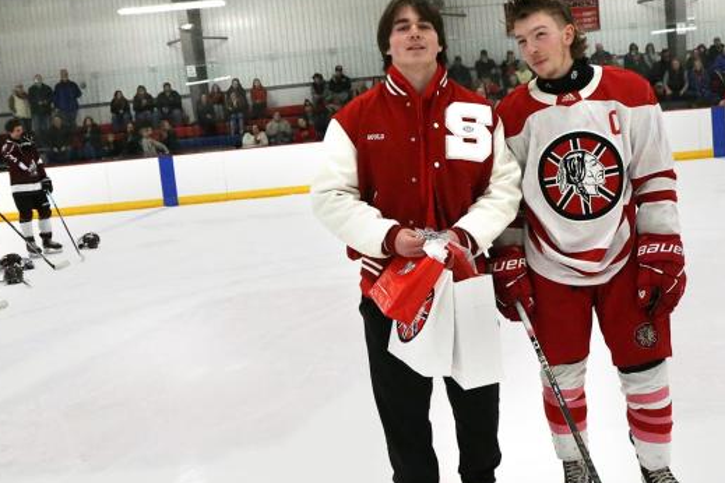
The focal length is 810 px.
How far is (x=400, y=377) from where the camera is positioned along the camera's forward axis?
5.89 feet

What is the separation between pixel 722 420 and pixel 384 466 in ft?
3.38

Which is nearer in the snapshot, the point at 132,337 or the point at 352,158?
the point at 352,158

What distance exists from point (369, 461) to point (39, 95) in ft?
44.2

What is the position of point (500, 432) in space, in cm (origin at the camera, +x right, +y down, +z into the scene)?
(44, 60, 251)

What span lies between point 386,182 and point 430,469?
0.67 meters

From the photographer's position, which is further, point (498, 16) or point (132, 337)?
point (498, 16)

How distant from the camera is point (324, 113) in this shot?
13.3 meters

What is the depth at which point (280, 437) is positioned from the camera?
2.67 meters

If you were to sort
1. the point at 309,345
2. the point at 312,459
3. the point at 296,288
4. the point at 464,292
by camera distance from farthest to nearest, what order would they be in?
the point at 296,288, the point at 309,345, the point at 312,459, the point at 464,292

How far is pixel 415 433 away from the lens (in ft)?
6.01

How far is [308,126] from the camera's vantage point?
500 inches

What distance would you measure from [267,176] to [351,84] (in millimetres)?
3472

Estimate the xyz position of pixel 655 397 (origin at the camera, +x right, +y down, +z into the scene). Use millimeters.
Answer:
(684, 365, 1819)

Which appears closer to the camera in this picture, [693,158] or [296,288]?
[296,288]

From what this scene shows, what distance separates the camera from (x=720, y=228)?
5.75 meters

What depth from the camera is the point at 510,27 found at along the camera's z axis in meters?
1.88

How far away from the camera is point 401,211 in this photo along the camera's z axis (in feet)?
5.72

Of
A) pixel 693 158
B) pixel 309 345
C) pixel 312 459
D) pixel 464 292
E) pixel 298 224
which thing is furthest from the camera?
pixel 693 158

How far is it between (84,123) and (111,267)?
6921 millimetres

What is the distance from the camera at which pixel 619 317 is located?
70.6 inches

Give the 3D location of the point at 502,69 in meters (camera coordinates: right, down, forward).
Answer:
(2.44, -3.01, 13.83)

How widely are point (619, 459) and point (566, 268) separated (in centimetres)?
72
